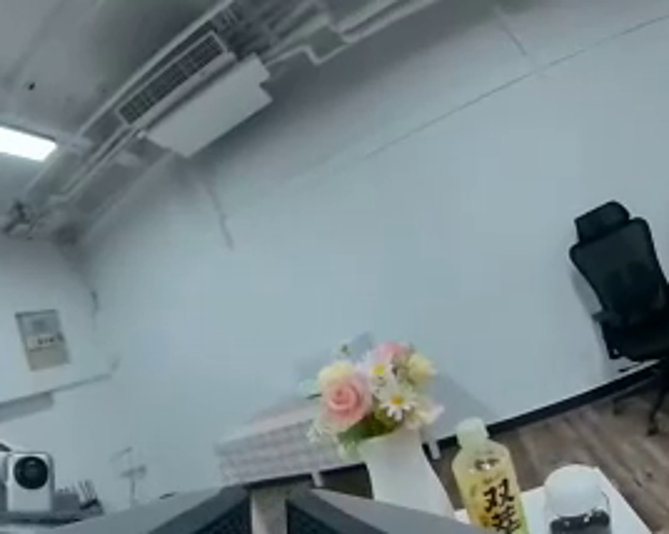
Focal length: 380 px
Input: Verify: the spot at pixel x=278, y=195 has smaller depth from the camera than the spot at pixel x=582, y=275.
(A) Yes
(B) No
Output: B
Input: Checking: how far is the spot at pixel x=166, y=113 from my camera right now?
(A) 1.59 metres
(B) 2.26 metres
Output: B
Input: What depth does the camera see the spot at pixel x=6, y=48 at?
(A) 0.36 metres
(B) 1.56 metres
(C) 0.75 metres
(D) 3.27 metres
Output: B
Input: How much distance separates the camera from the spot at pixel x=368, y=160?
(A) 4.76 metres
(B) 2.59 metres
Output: B
